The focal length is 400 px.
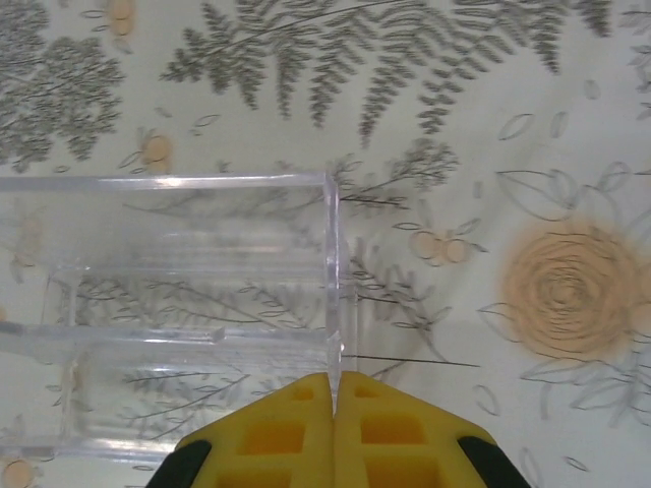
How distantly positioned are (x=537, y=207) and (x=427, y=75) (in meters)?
0.058

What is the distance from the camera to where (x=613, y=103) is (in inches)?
5.05

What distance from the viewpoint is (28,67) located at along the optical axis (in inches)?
6.30

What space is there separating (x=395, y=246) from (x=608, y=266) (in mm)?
68

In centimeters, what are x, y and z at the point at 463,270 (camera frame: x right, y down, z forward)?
(4.5, 0.9, 13.2)

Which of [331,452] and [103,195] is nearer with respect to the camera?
[331,452]

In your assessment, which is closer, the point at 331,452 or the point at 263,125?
the point at 331,452

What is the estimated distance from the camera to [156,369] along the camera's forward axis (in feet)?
0.475

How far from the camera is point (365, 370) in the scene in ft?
0.442

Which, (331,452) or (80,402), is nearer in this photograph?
(331,452)

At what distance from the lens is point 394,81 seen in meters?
0.139

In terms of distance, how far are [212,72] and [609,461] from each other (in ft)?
0.618

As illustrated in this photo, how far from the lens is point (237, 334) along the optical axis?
0.140 m

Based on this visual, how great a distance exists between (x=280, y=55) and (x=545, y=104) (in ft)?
0.309

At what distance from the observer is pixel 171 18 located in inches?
5.99

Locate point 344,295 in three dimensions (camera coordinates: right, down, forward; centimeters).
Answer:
(0.5, 1.8, 13.6)

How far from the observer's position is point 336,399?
77 mm
